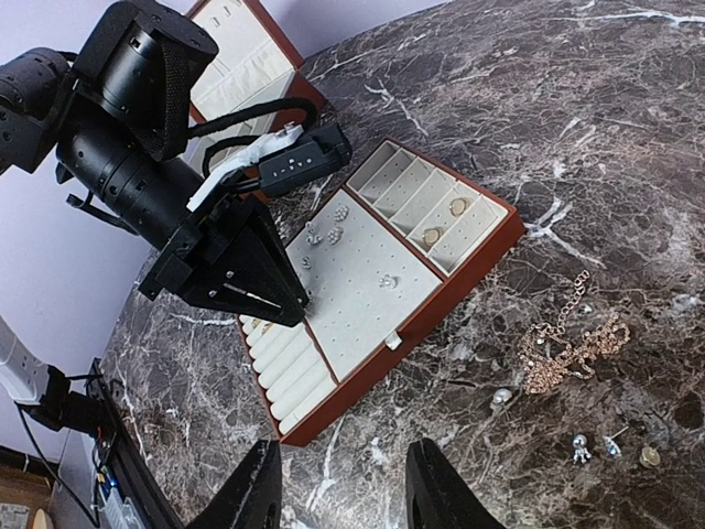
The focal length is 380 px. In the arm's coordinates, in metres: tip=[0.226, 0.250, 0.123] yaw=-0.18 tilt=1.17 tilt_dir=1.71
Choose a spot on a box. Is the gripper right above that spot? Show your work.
Box: pixel (404, 239)
Spot straight below the gripper: (477, 468)
Error right in the image ≈ -0.020 m
Error up in the image ≈ 0.147 m
Image right, in the arm's axes = (cos(yaw), sin(yaw)) = (cos(-0.18), sin(-0.18)) = (0.984, -0.179)
Image up, in the arm's axes = (-sin(yaw), cos(yaw)) = (0.179, 0.984)
Move = error right · image right + error up · image up = -0.020 · (0.984, -0.179) + 0.147 · (0.179, 0.984) = (0.007, 0.148) m
Goal = tip + move = (0.226, 0.250) + (0.007, 0.148) = (0.233, 0.398) m
Length of the move = √(0.007² + 0.148²) = 0.148 m
Lined up (within 0.02 m)? 0.148 ≥ 0.02, so no
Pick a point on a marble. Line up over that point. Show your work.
Marble: pixel (566, 104)
Spot straight below the gripper: (477, 468)
Error right in the image ≈ 0.128 m
Error up in the image ≈ 0.225 m
Image right, in the arm's axes = (cos(yaw), sin(yaw)) = (cos(-0.18), sin(-0.18)) = (0.984, -0.179)
Image up, in the arm's axes = (-sin(yaw), cos(yaw)) = (0.179, 0.984)
Move = error right · image right + error up · image up = 0.128 · (0.984, -0.179) + 0.225 · (0.179, 0.984) = (0.166, 0.198) m
Goal = tip + move = (0.226, 0.250) + (0.166, 0.198) = (0.392, 0.448) m
Length of the move = √(0.166² + 0.198²) = 0.258 m
Lined up already (within 0.02 m)? 0.258 ≥ 0.02, so no
